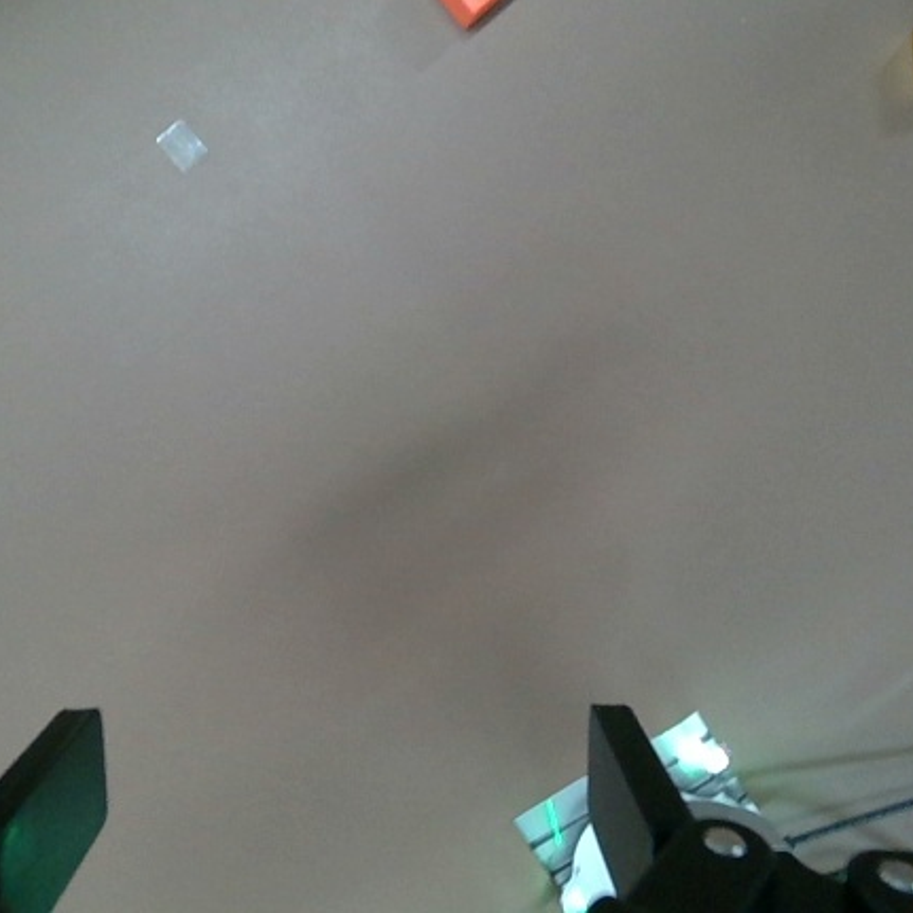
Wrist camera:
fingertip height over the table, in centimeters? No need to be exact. 49
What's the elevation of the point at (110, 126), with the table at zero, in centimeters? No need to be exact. 0
